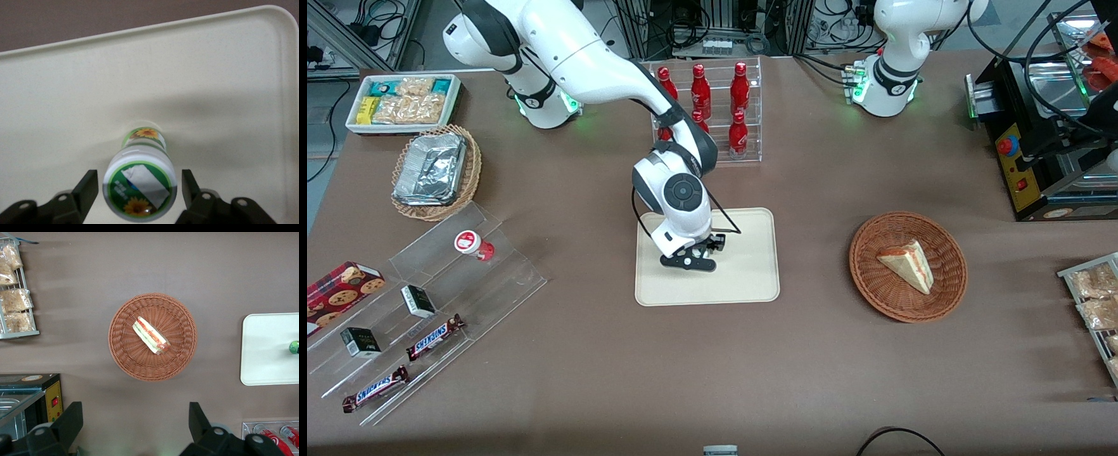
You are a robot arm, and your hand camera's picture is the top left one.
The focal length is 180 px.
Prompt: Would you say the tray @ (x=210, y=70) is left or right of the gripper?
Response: I'm going with right.

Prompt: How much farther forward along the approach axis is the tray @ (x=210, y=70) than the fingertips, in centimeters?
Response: I'd say 5.3 cm.

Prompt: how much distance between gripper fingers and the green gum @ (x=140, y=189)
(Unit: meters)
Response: I'd put it at 0.028 m.

